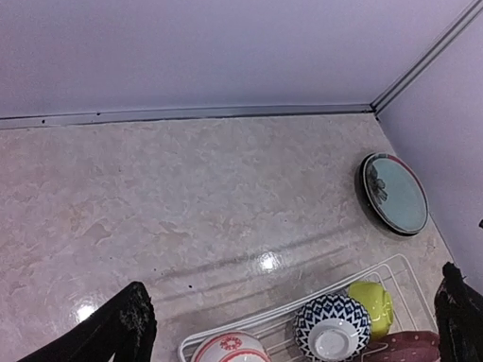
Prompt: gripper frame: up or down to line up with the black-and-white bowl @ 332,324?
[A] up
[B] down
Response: B

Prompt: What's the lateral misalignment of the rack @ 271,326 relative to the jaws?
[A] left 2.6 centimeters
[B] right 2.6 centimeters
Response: A

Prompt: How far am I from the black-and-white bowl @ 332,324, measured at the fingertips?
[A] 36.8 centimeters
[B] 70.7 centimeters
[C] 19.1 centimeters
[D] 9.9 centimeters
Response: A

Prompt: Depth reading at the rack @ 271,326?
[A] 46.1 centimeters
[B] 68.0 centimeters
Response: A

